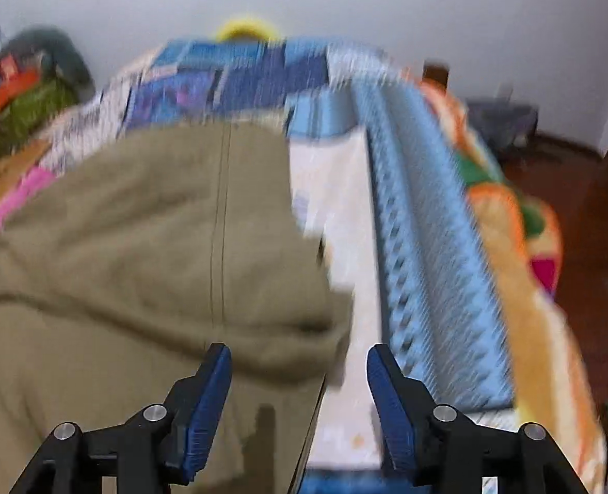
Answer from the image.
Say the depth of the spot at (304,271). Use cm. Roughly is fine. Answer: It's 19 cm away.
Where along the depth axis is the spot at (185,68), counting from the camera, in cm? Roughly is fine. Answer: 56 cm from the camera.
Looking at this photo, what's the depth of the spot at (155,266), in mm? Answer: About 182 mm.
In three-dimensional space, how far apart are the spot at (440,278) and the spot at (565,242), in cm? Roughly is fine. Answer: Approximately 115 cm.
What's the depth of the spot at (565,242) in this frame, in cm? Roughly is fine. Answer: About 92 cm from the camera.
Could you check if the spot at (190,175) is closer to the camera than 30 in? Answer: yep
